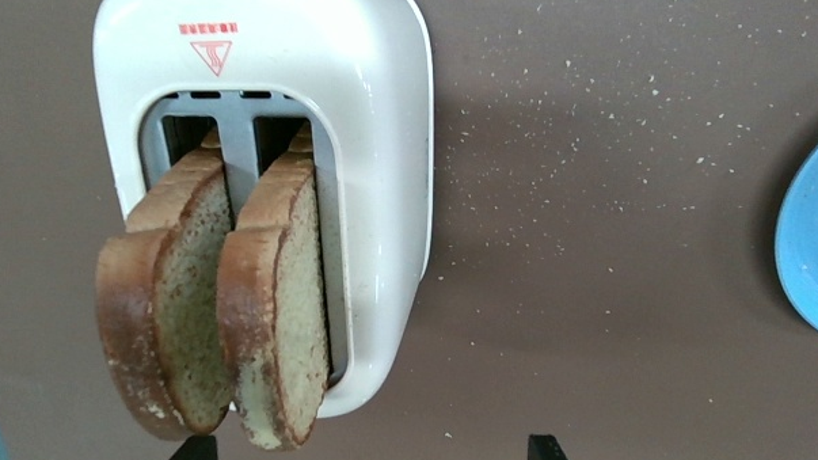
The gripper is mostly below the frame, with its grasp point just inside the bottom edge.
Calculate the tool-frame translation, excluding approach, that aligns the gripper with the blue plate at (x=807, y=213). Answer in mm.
Right: 273 mm and up: 68 mm.
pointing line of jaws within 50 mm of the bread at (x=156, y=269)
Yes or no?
No.
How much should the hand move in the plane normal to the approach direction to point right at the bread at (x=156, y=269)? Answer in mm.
Left: 75 mm and up: 53 mm.
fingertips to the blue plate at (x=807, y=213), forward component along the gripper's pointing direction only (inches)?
7.3 in.
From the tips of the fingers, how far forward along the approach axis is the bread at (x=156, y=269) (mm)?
19 mm.
